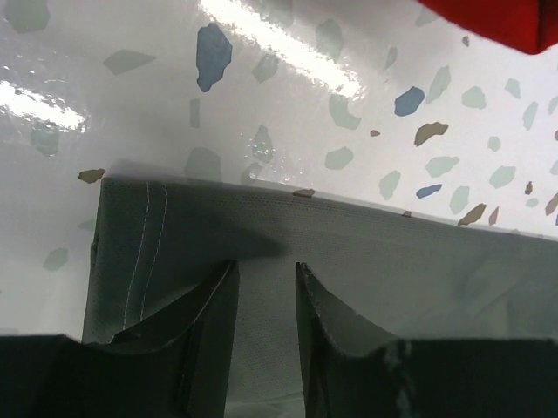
From this vantage point, how far off is the spot at pixel [438, 176]?
Estimated at 181mm.
From this vantage point, how far off is the spot at pixel [323, 131]?
About 145mm.
Depth of the spot at pixel [442, 113] from the viewer?
About 162mm.
